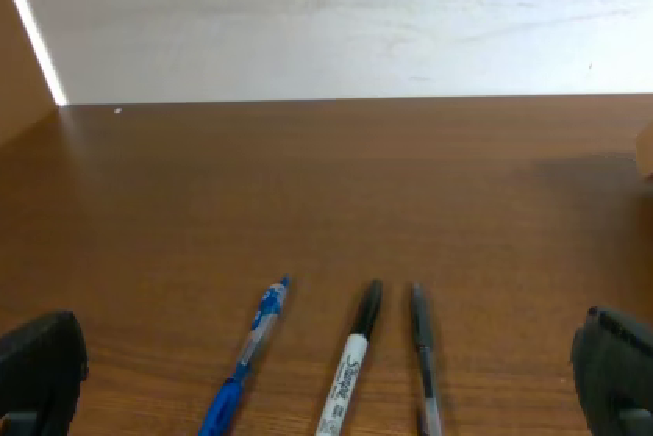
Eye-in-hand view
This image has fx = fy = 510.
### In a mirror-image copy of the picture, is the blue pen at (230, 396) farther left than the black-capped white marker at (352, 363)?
no

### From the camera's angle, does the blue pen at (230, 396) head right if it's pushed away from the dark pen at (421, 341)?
no

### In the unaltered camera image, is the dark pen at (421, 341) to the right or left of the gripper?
right

